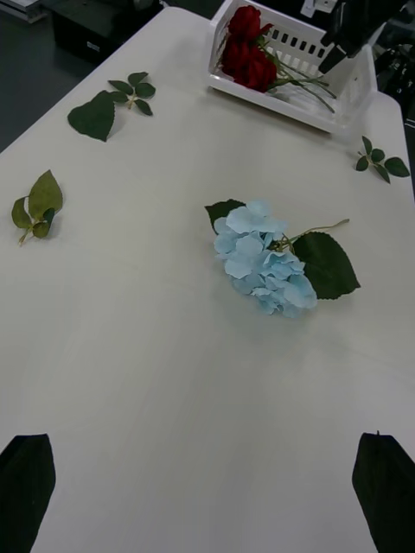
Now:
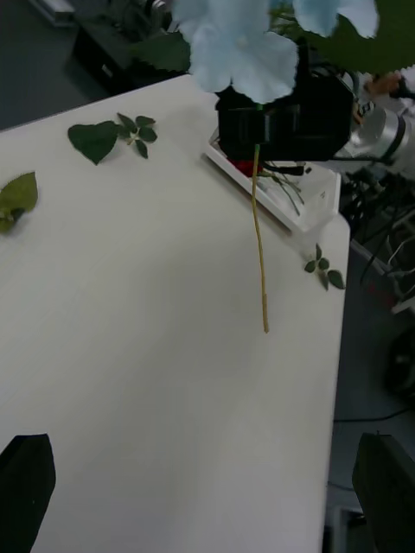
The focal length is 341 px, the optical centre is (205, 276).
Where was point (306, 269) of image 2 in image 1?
[358, 168]
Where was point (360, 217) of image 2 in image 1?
[409, 86]
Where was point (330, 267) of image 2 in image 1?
[386, 156]
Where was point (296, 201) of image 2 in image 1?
[326, 98]
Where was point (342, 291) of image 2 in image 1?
[408, 178]
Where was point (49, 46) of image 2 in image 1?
[33, 46]
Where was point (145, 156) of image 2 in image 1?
[150, 114]
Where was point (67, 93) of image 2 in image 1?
[67, 86]
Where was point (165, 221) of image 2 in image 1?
[190, 171]
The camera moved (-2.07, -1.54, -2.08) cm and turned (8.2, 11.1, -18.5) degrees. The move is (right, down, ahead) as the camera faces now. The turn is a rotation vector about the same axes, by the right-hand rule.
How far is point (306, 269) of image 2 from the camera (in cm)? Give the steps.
Match in image 1: (358, 168)
Lens distortion: small
Corrected for the turn = (358, 168) rotated by (-8.2, -11.1, 18.5) degrees = (298, 263)
Parallax in x = 298 - 306 = -8 px, too small to triangulate
Estimated depth: about 82.4 cm
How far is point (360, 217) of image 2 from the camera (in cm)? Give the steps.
Match in image 1: (409, 86)
Lens distortion: small
Corrected for the turn = (409, 86) rotated by (-8.2, -11.1, 18.5) degrees = (355, 212)
Parallax in x = 355 - 360 = -5 px, too small to triangulate
Estimated depth: about 122.2 cm
